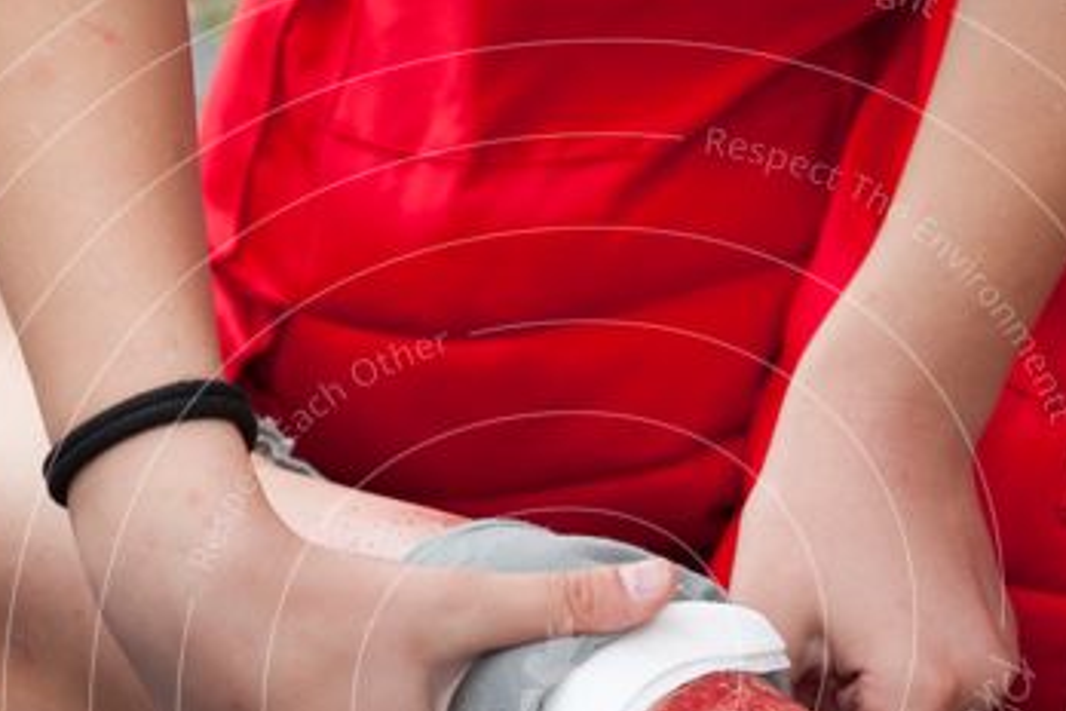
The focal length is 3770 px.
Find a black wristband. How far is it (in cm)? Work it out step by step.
Position in the image: (145, 421)
Edge pixels: (44, 461), (240, 393)
Apparent span = √((240 - 44)² + (461 - 393)²) = 207 px
Actual span ≈ 7.0 cm
Depth = focal length · actual span / apparent span = 3770 · 7.0 / 207 = 127.5 cm
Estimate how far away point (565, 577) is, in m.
1.24
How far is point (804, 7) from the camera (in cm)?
145.2
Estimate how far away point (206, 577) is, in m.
1.26
